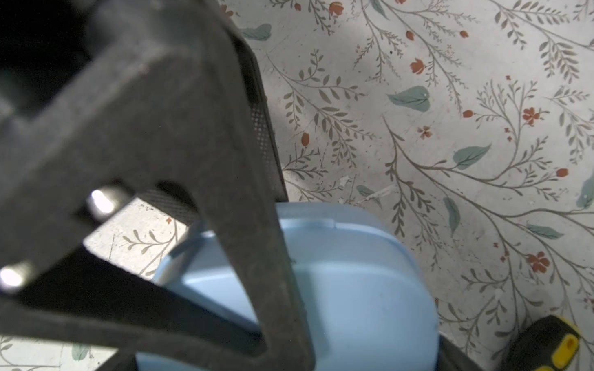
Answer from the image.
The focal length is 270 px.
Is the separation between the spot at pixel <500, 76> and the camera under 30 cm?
yes

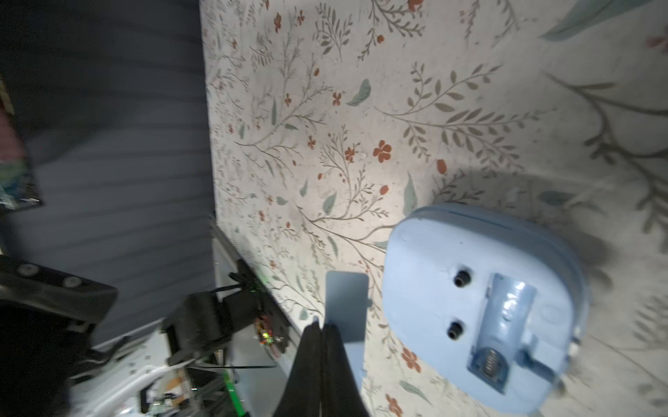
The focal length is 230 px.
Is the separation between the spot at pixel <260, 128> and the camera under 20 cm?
no

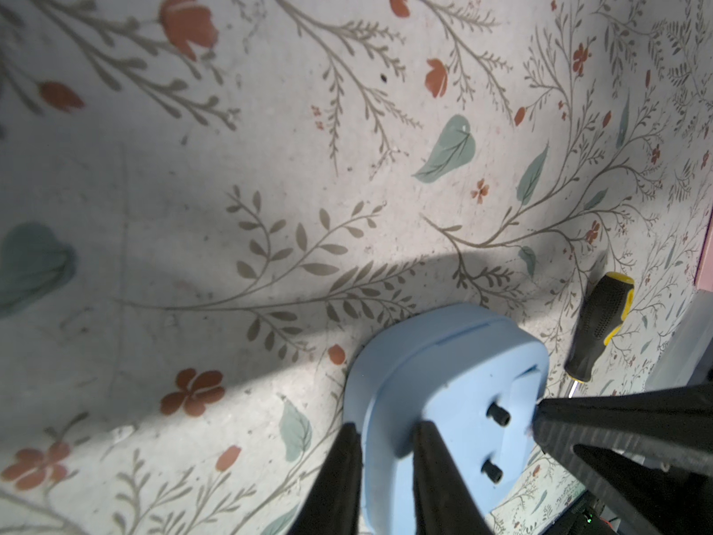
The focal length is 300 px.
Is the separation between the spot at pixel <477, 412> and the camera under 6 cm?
no

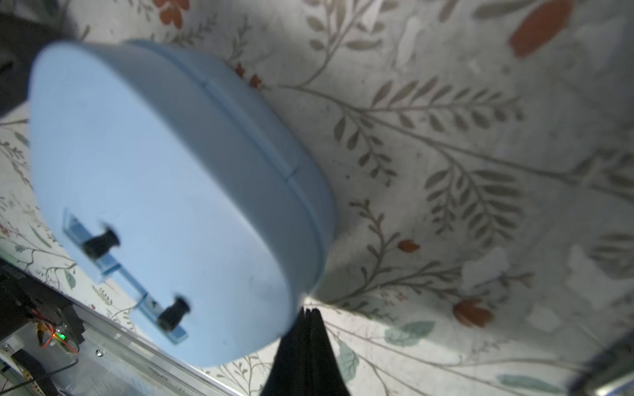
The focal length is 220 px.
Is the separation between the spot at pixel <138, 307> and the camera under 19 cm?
yes

